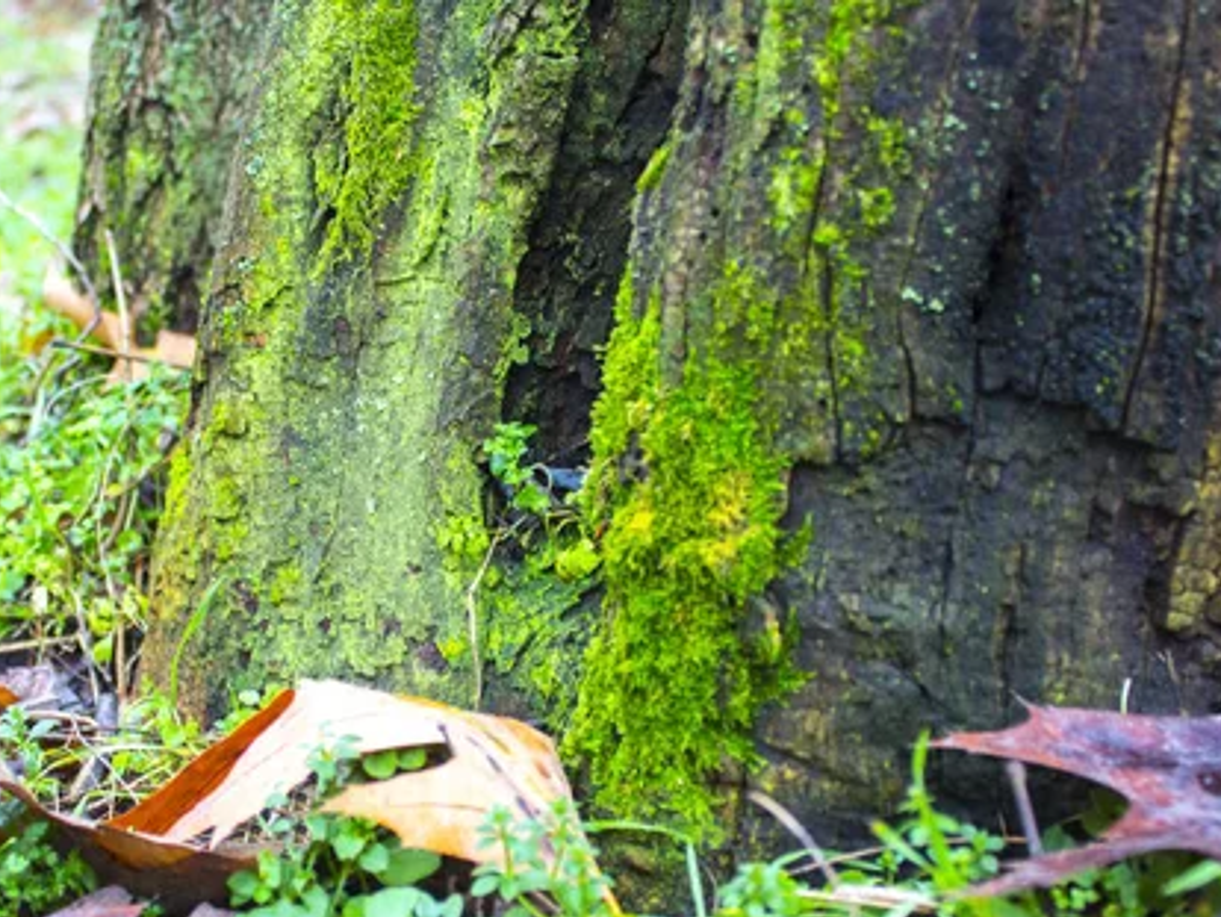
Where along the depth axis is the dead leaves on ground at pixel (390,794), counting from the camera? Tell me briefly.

Maybe 48.8 centimeters.

